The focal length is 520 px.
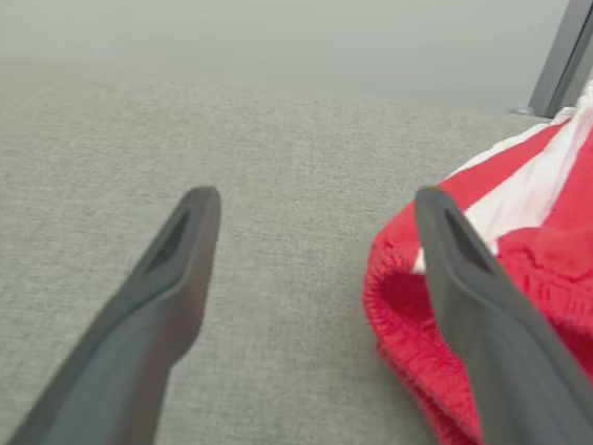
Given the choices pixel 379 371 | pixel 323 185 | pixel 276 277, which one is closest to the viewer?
pixel 379 371

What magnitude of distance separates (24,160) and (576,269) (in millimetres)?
274

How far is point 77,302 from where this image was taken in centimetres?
21.2

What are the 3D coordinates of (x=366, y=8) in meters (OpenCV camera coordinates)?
(0.089, -0.271, 0.626)

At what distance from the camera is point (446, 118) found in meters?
0.370

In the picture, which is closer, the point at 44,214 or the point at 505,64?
the point at 44,214

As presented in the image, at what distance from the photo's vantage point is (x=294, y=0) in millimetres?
632

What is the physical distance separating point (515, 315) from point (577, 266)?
10.1cm

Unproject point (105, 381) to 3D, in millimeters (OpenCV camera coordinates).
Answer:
(-23, 20, 67)

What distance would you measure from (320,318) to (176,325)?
0.137 metres

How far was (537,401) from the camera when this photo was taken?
63mm

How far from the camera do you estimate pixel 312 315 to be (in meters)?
0.214

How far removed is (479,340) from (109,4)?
0.722 m

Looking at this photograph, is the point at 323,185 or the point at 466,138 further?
the point at 466,138

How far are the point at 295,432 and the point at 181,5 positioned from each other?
612 millimetres

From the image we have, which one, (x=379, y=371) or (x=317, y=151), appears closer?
(x=379, y=371)

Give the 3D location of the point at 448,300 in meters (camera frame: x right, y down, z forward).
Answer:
(0.024, 0.013, 0.083)

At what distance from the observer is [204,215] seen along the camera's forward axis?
9.3 centimetres

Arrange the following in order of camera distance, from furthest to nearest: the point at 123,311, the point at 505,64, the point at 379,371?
the point at 505,64 > the point at 379,371 > the point at 123,311

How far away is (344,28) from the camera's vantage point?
647 mm

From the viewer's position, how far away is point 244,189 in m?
0.274

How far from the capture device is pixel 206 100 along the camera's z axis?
1.201 feet

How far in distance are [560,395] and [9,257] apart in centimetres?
22.7
